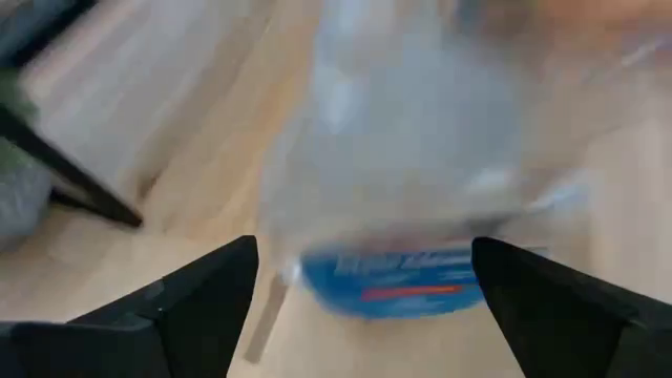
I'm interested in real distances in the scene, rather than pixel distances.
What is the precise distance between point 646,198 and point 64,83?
0.514 m

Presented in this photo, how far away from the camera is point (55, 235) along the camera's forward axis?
0.823 feet

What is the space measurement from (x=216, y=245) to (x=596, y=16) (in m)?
0.401

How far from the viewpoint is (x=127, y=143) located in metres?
0.293

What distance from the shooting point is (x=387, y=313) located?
0.203 meters

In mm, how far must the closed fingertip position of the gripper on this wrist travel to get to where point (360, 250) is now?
115

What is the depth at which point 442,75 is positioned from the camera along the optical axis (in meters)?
0.301

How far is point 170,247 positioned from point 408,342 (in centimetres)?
17.2

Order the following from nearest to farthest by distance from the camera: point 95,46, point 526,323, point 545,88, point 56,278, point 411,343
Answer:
1. point 526,323
2. point 411,343
3. point 56,278
4. point 545,88
5. point 95,46

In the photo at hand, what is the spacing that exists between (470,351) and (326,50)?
0.927 ft

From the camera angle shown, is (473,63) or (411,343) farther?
(473,63)

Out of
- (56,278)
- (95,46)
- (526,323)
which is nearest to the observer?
(526,323)

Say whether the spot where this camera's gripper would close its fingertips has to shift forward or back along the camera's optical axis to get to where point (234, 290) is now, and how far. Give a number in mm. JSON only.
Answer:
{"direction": "back", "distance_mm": 23}

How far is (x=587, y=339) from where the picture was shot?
0.065 m

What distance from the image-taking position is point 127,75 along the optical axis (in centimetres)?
34.2

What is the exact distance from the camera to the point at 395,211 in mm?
237

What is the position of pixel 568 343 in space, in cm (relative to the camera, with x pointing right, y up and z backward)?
(4.7, -3.1, -6.9)

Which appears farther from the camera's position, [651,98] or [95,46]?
[95,46]

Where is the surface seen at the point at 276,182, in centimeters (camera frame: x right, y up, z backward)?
(-4.7, 0.8, -25.9)

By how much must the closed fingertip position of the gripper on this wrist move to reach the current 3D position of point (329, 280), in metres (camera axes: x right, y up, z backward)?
(-0.016, -0.037, -0.106)

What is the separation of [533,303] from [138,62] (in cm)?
40.6

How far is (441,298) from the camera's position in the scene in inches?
8.05

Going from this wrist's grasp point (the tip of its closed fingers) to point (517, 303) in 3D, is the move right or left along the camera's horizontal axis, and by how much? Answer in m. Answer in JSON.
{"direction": "right", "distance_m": 0.035}

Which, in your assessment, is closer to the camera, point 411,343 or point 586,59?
point 411,343

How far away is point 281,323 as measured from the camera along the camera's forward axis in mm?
206

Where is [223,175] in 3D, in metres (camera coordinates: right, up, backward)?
(-0.091, 0.013, -0.266)

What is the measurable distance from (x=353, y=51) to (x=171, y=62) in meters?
0.186
